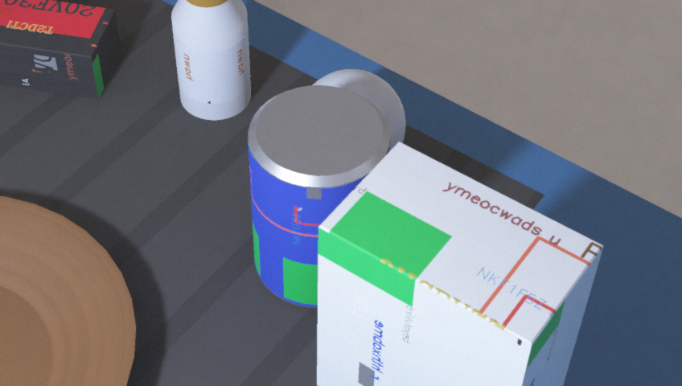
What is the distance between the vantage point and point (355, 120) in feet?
2.060

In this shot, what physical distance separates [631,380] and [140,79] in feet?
1.227

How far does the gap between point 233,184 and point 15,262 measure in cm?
14.0

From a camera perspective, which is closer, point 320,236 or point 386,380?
point 320,236

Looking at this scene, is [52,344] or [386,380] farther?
[52,344]

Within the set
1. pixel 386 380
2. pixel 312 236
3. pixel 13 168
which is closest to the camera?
pixel 386 380

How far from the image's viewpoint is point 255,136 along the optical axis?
0.619 m

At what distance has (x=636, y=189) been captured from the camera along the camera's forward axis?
1913mm

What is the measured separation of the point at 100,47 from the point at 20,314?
0.195 metres

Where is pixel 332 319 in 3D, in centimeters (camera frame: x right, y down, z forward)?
(-0.4, 5.8, 55.3)

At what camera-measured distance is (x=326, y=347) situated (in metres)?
0.574

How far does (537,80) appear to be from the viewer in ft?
6.815

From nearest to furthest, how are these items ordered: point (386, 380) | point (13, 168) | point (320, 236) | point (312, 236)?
point (320, 236)
point (386, 380)
point (312, 236)
point (13, 168)

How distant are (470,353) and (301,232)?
0.155 m

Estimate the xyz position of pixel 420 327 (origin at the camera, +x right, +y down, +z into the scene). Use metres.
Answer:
(0.034, 0.057, 0.513)

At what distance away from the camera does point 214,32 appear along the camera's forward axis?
28.67 inches

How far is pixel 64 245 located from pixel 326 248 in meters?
0.225

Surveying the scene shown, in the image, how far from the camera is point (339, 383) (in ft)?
1.928

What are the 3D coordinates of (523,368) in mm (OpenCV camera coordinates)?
(74, 71, 486)

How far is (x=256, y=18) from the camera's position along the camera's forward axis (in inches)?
33.47

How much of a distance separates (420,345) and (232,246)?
21.6cm

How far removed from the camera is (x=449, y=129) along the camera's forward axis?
780 mm

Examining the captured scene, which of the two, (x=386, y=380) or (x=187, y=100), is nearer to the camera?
(x=386, y=380)
